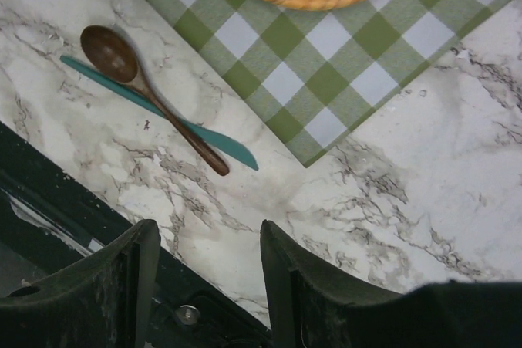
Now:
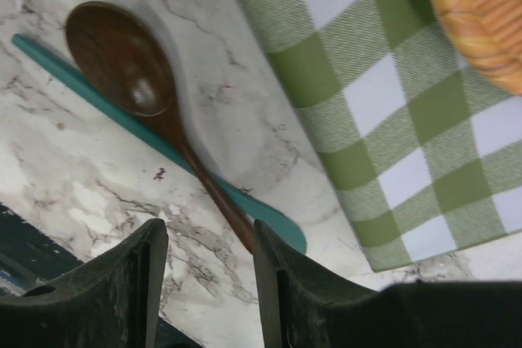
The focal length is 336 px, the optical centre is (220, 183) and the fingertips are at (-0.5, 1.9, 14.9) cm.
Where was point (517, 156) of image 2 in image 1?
[349, 53]
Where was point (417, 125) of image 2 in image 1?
[273, 48]
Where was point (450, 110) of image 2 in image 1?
[290, 35]
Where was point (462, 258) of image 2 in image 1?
[376, 150]
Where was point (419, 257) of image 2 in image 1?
[327, 143]
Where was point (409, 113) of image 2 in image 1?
[265, 42]
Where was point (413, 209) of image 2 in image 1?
[301, 104]
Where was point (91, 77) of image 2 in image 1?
[98, 67]
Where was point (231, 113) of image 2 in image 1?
[174, 72]
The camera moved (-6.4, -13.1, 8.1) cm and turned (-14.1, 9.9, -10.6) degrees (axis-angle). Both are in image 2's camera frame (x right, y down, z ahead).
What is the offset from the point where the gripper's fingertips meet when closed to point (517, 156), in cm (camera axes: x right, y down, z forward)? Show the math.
Match in image 1: (349, 53)
Lens distortion: small
With the camera's turn undone = (349, 53) rotated by (14.1, -9.9, 10.6) degrees = (328, -18)
Disparity in x = 328 - 517 = -189 px
Pixels from centre = 328 - 220 = 108 px
Depth = (focal length * move right - pixels from centre * move ahead) / disparity = (336 * (-6.4) - 108 * 8.1) / (-189) = (-2150.4 - 874.8) / (-189) = -3025.2 / (-189) = 16.0 cm
Right of the camera ~ 14.4 cm
Down from the camera ~ -1.3 cm
Offset = (right, down, depth) - fingertips = (14.4, -1.3, 16.0) - (-0.5, 1.9, 14.9) = (14.9, -3.2, 1.1) cm
Between the fingers? no
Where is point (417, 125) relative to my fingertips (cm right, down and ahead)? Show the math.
Match in image 1: (273, 48)
Lens distortion: small
With the camera's turn undone = (273, 48) rotated by (14.1, -9.9, 10.6) degrees = (253, -48)
Disparity in y = -48 - 125 = -173 px
Pixels from centre = -48 - 183 = -231 px
Depth = (focal length * move down - pixels from centre * move ahead) / disparity = (336 * (-13.1) - (-231) * 8.1) / (-173) = (-4401.6 - (-1871.1)) / (-173) = -2530.5 / (-173) = 14.6 cm
Right of the camera = (x - centre x) * depth / focal length = (417 - 220) * 14.6 / 336 = 8.6 cm
Down from the camera = (y - centre y) * depth / focal length = (125 - 183) * 14.6 / 336 = -2.5 cm
Offset = (right, down, depth) - fingertips = (8.6, -2.5, 14.6) - (-0.5, 1.9, 14.9) = (9.1, -4.4, -0.3) cm
Between the fingers? no
